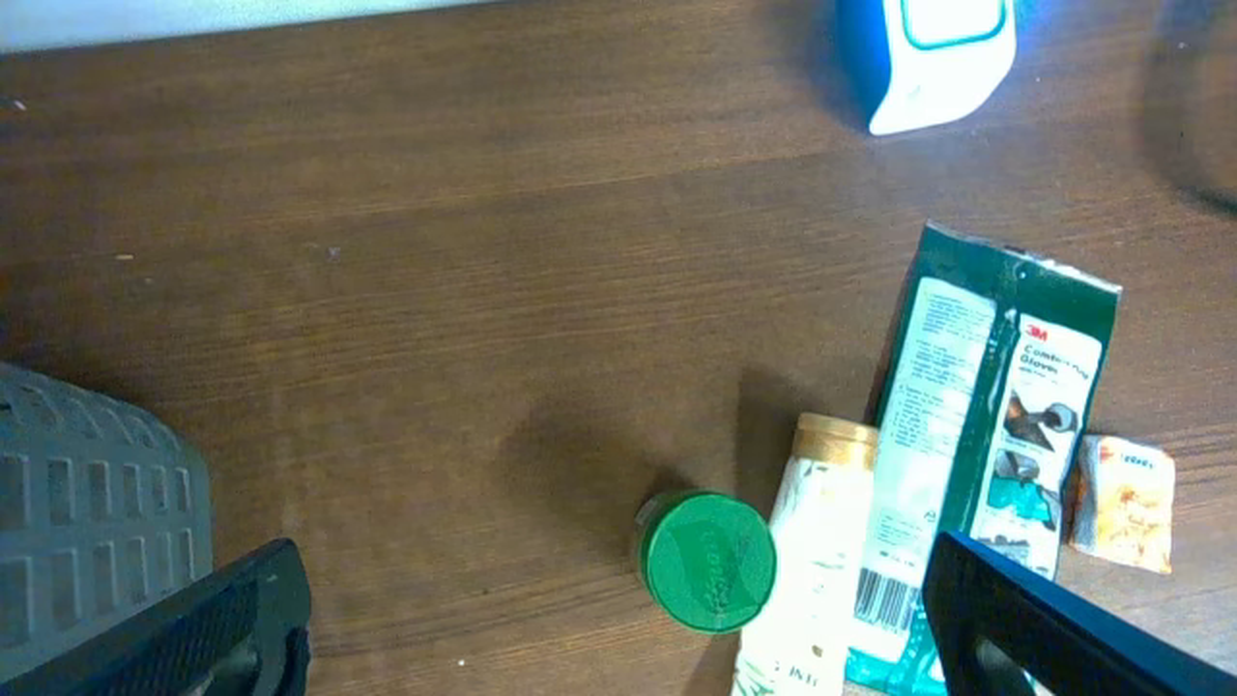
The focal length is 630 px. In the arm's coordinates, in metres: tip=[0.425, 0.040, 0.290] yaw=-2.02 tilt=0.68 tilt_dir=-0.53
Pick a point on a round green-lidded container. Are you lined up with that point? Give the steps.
Round green-lidded container: at (706, 553)
Where the gripper would land if lowered straight down: (583, 508)
Error right in the image ≈ 0.059 m
Error up in the image ≈ -0.019 m
Image right, in the arm's axes = (cos(yaw), sin(yaw)) = (cos(-2.02), sin(-2.02)) = (-0.434, -0.901)
Image up, in the arm's axes = (-sin(yaw), cos(yaw)) = (0.901, -0.434)
Move = error right * image right + error up * image up = 0.059 * (-0.434, -0.901) + (-0.019) * (0.901, -0.434) = (-0.043, -0.045) m
Target = tip + move = (0.425, 0.040) + (-0.043, -0.045) = (0.382, -0.005) m
Length of the move = sqrt((-0.043)^2 + (-0.045)^2) = 0.062 m
Lined up (within 0.02 m)? 0.062 >= 0.02, so no
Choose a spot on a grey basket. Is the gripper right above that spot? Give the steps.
Grey basket: at (105, 486)
Where the gripper would land if lowered straight down: (583, 508)
Error right in the image ≈ -0.201 m
Error up in the image ≈ 0.011 m
Image right, in the arm's axes = (cos(yaw), sin(yaw)) = (cos(-2.02), sin(-2.02)) = (-0.434, -0.901)
Image up, in the arm's axes = (-sin(yaw), cos(yaw)) = (0.901, -0.434)
Move = error right * image right + error up * image up = -0.201 * (-0.434, -0.901) + 0.011 * (0.901, -0.434) = (0.097, 0.176) m
Target = tip + move = (0.425, 0.040) + (0.097, 0.176) = (0.522, 0.216) m
Length of the move = sqrt(0.097^2 + 0.176^2) = 0.201 m
Lined up (within 0.02 m)? 0.201 >= 0.02, so no
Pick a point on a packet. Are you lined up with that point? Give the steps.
Packet: at (1123, 521)
Where the gripper would land if lowered straight down: (583, 508)
Error right in the image ≈ 0.336 m
Error up in the image ≈ -0.006 m
Image right, in the arm's axes = (cos(yaw), sin(yaw)) = (cos(-2.02), sin(-2.02)) = (-0.434, -0.901)
Image up, in the arm's axes = (-sin(yaw), cos(yaw)) = (0.901, -0.434)
Move = error right * image right + error up * image up = 0.336 * (-0.434, -0.901) + (-0.006) * (0.901, -0.434) = (-0.151, -0.300) m
Target = tip + move = (0.425, 0.040) + (-0.151, -0.300) = (0.274, -0.260) m
Length of the move = sqrt((-0.151)^2 + (-0.300)^2) = 0.336 m
Lined up (within 0.02 m)? 0.336 >= 0.02, so no
